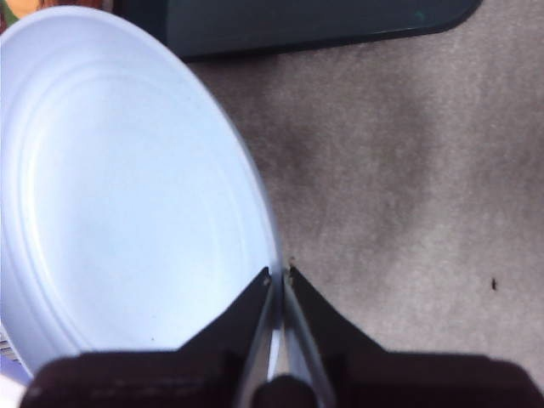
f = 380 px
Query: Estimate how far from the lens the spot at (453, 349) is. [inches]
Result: 7.8 inches.
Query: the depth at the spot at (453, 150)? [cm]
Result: 20.4 centimetres.
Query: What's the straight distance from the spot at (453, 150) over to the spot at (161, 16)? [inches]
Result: 9.4 inches.
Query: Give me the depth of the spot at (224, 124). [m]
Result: 0.120 metres.
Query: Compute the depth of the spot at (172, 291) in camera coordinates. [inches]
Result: 7.1 inches.
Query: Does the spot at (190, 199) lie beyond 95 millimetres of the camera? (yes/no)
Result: Yes.
